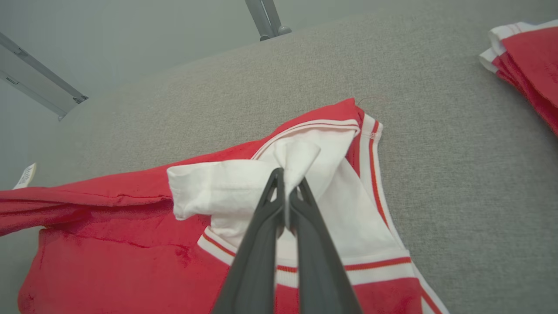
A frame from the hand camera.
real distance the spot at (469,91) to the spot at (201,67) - 0.39 metres.
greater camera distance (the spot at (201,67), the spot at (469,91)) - The spot at (201,67).
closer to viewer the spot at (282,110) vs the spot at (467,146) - The spot at (467,146).
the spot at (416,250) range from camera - 0.14 metres.
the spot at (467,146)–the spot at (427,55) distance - 0.11 metres.
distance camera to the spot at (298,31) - 0.35 metres.
